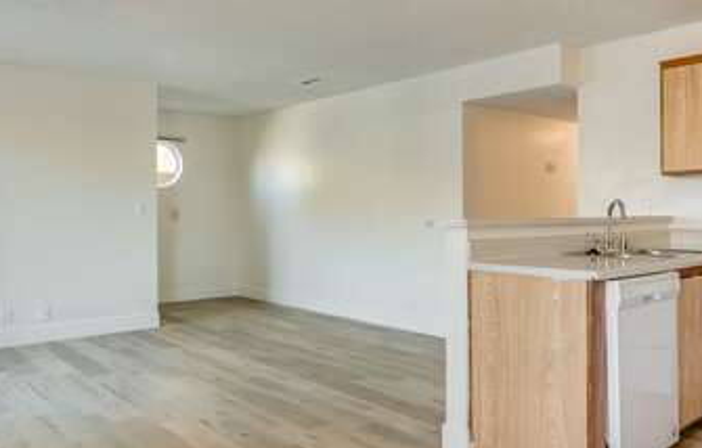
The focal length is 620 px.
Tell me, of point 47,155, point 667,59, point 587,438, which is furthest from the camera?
point 47,155

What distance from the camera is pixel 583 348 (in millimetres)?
2523

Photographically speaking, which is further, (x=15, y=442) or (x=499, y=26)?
(x=499, y=26)

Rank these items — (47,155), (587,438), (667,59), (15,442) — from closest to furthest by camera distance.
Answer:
(587,438), (15,442), (667,59), (47,155)

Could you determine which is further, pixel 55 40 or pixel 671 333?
pixel 55 40

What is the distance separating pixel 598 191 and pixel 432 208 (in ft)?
5.16

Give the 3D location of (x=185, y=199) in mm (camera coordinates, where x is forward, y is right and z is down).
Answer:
(7976, -2099, -318)

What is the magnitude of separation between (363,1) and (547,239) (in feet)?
5.99

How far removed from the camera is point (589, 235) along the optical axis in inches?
142

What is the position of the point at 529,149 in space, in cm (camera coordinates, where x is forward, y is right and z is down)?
(630, 182, -76)

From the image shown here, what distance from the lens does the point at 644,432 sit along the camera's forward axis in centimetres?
274

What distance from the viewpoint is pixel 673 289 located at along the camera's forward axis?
2919 millimetres

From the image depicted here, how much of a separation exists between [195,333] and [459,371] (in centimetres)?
353

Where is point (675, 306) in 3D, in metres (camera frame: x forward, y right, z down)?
(2.95, 1.54, 0.39)

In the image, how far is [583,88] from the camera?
4.92 meters

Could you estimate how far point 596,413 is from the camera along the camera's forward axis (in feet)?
8.39

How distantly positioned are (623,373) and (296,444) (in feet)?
5.21

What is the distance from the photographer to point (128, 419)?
3569 millimetres

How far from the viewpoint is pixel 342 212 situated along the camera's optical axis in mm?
6866

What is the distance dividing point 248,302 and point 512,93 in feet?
13.9

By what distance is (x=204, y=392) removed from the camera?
4.07 metres

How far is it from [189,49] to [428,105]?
226 centimetres
